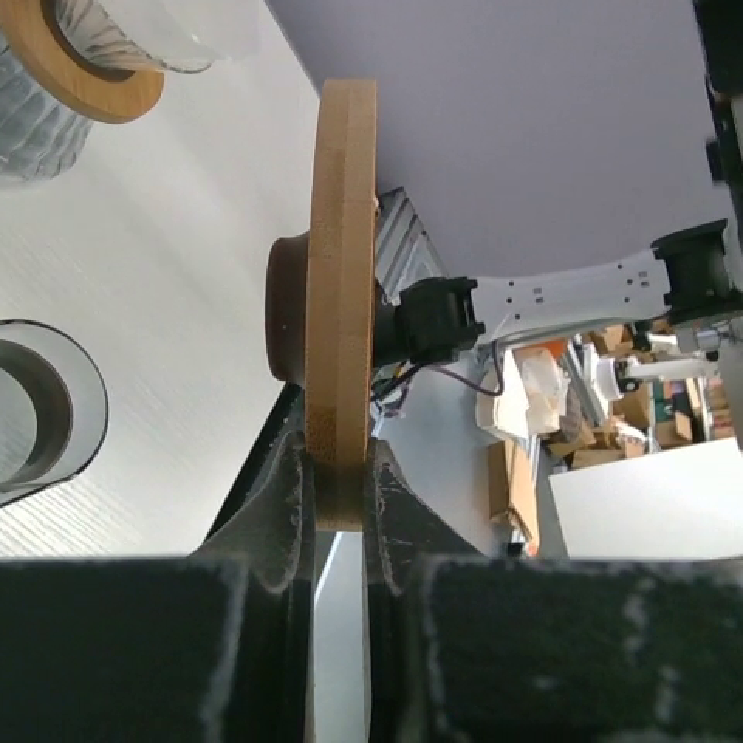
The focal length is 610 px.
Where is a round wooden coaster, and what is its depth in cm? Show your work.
Location: (341, 223)
Endpoints: (306, 304), (371, 306)
Size in the image = sqrt((371 - 306)^2 + (306 - 304)^2) = 65 px
Actual size ≈ 1.3 cm
Distance from the camera = focal length * actual size / size in the image = 610 * 1.3 / 65 = 12.2 cm
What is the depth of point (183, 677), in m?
0.03
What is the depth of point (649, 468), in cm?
342.8
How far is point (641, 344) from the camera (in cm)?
144.5
